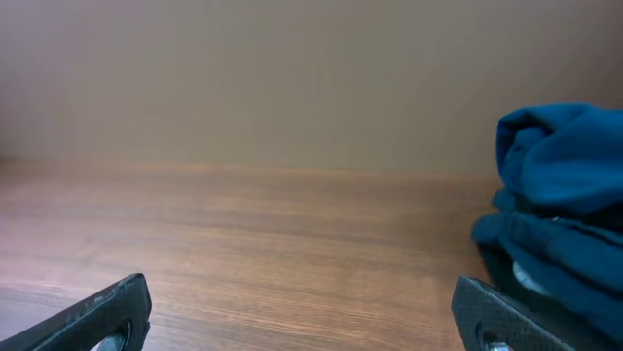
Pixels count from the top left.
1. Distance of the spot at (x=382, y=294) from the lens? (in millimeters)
Approximately 336 millimeters.
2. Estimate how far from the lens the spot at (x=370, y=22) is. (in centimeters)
The spot at (x=370, y=22) sits about 51.0 centimeters away.
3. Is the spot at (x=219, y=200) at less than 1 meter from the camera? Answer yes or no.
yes
